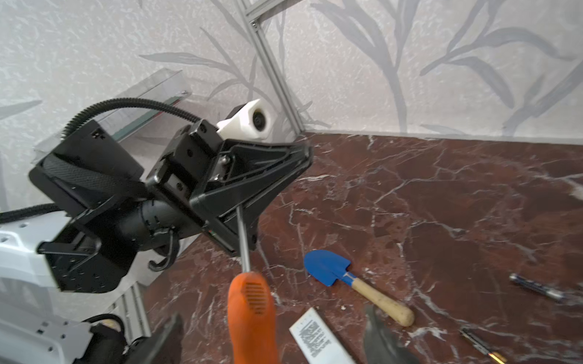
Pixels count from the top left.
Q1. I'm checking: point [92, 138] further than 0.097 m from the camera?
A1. yes

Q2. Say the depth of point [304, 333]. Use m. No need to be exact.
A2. 0.37 m

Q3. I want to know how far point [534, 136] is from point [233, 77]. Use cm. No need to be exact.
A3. 73 cm

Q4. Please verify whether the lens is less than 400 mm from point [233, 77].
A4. no

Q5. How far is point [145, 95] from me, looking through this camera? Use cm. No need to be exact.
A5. 54 cm

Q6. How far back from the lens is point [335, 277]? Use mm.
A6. 427 mm

